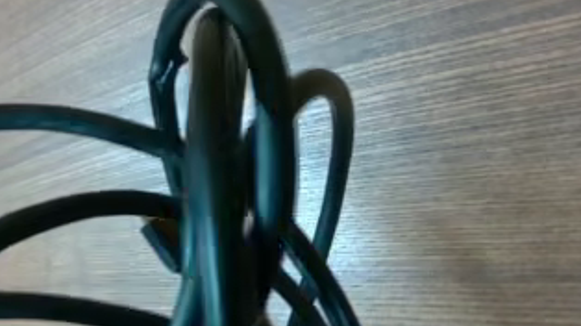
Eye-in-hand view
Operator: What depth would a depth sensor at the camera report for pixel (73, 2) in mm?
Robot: approx. 406 millimeters
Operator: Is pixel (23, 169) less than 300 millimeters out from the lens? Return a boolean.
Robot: false
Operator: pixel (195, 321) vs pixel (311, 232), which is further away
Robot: pixel (311, 232)
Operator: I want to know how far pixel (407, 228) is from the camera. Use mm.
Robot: approx. 264 millimeters
